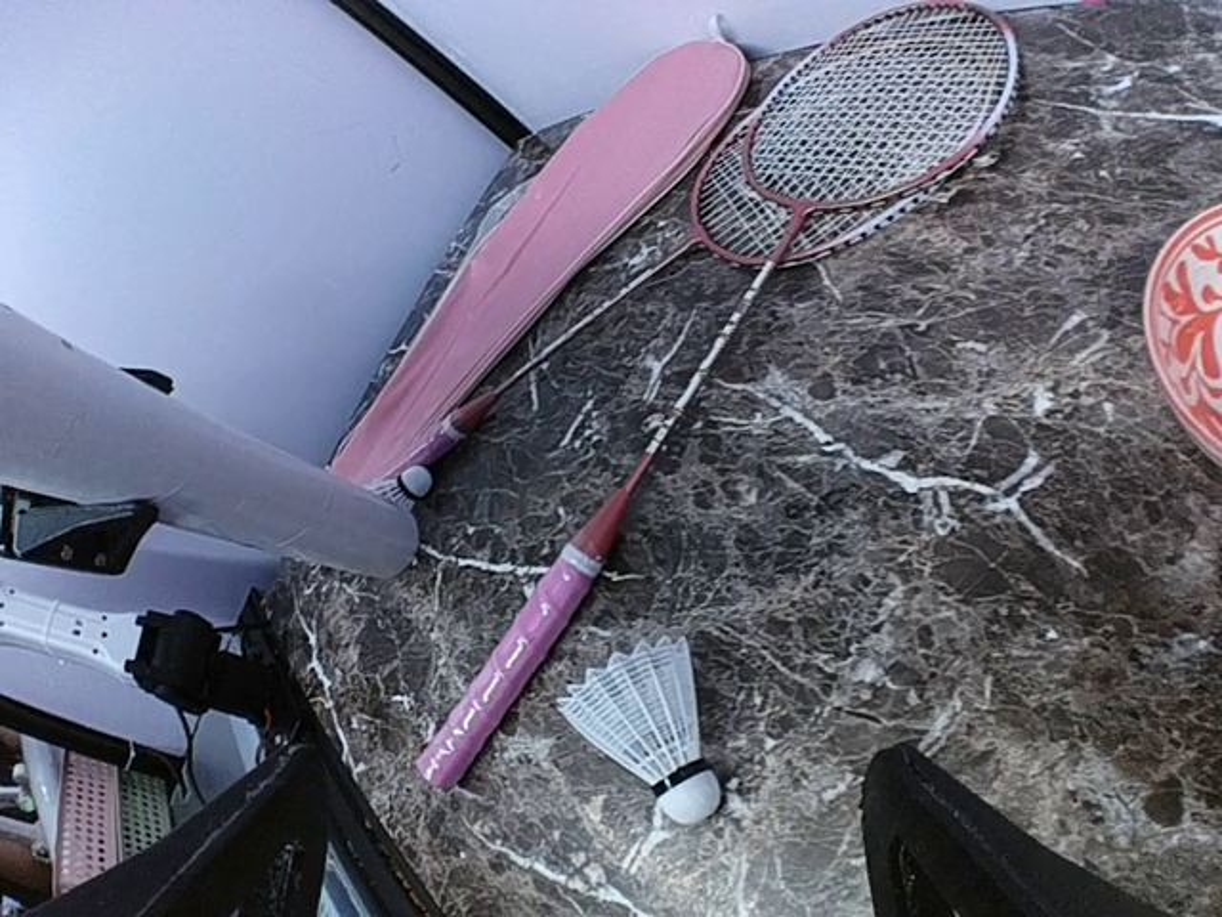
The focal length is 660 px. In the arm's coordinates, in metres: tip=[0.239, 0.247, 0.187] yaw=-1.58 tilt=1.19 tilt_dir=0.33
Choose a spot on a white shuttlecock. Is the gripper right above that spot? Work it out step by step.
White shuttlecock: at (634, 705)
Spot straight below the gripper: (900, 808)
Gap right in the image ≈ -0.094 m
Gap up in the image ≈ 0.055 m
Image right, in the arm's axes = (cos(yaw), sin(yaw)) = (cos(-1.58), sin(-1.58)) = (-0.009, -1.000)
Image up, in the arm's axes = (-sin(yaw), cos(yaw)) = (1.000, -0.009)
Move = gap right × image right + gap up × image up = -0.094 × (-0.009, -1.000) + 0.055 × (1.000, -0.009) = (0.056, 0.094) m
Goal = tip + move = (0.239, 0.247) + (0.056, 0.094) = (0.295, 0.341) m
Distance to move = √(0.056² + 0.094²) = 0.109 m
Lined up (within 0.02 m)? 0.109 ≥ 0.02, so no
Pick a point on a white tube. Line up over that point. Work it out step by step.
White tube: at (90, 434)
Spot straight below the gripper: (900, 808)
Gap right in the image ≈ -0.200 m
Gap up in the image ≈ 0.121 m
Image right, in the arm's axes = (cos(yaw), sin(yaw)) = (cos(-1.58), sin(-1.58)) = (-0.009, -1.000)
Image up, in the arm's axes = (-sin(yaw), cos(yaw)) = (1.000, -0.009)
Move = gap right × image right + gap up × image up = -0.200 × (-0.009, -1.000) + 0.121 × (1.000, -0.009) = (0.123, 0.199) m
Goal = tip + move = (0.239, 0.247) + (0.123, 0.199) = (0.362, 0.446) m
Distance to move = √(0.123² + 0.199²) = 0.234 m
Lined up before moving (within 0.02 m)? 0.234 ≥ 0.02, so no
